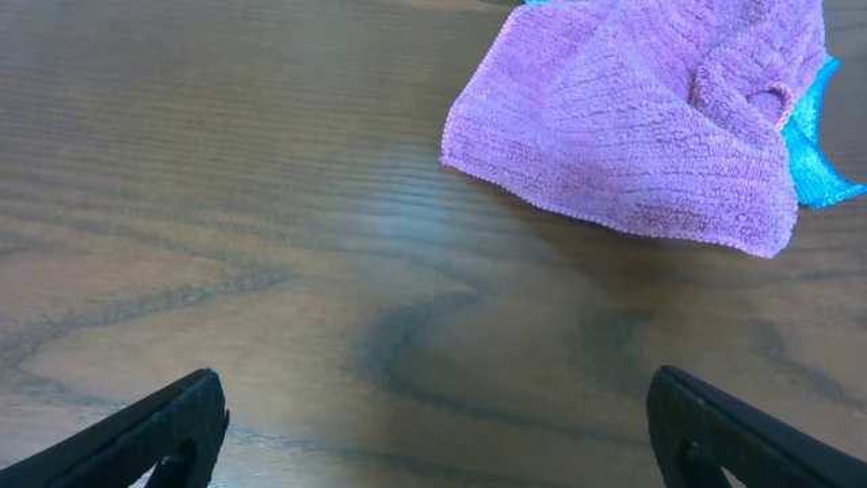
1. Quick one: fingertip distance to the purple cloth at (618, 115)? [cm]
15.1 cm
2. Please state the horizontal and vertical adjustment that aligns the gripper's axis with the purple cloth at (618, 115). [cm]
right 8.0 cm and up 4.3 cm
